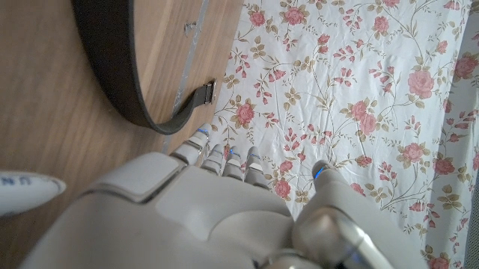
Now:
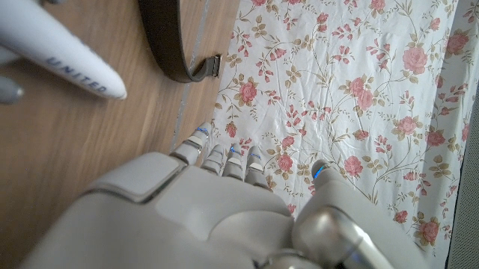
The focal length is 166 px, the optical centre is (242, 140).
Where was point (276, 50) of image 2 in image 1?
[275, 71]
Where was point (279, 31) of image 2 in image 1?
[278, 51]
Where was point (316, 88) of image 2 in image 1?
[317, 111]
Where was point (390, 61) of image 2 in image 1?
[394, 85]
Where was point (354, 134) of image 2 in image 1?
[356, 160]
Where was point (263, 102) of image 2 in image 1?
[261, 125]
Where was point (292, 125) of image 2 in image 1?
[290, 149]
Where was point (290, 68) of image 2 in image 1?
[289, 90]
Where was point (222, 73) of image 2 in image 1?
[218, 95]
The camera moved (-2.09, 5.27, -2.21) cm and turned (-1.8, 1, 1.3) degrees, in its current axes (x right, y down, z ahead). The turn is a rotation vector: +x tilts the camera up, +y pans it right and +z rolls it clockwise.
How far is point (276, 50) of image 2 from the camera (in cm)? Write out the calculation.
Same point in image 1: (275, 71)
Lens distortion: small, but non-square pixels can throw off triangulation
Estimated depth: about 54.7 cm
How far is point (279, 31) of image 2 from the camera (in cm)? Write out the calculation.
Same point in image 1: (278, 51)
Lens distortion: small, but non-square pixels can throw off triangulation
Estimated depth: about 54.8 cm
